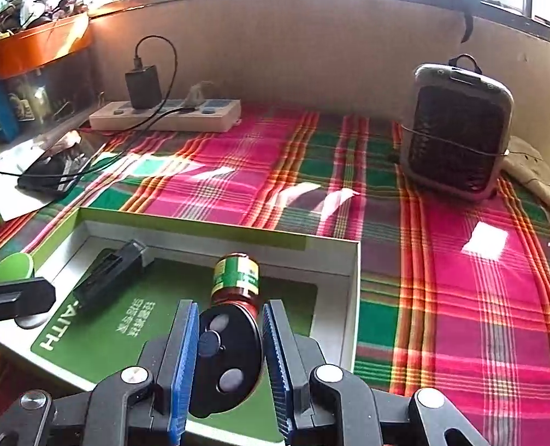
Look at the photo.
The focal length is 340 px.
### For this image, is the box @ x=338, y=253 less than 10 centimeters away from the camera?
No

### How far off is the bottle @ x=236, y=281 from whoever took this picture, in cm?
Maybe 12.7 centimeters.

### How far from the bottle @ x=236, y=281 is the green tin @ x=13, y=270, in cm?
Around 12.2 centimeters.

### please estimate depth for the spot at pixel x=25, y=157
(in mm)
Close to 355 millimeters.

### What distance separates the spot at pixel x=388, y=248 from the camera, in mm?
Its depth is about 278 millimeters.

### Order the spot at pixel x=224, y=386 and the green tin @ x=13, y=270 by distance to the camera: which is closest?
It's the spot at pixel x=224, y=386.

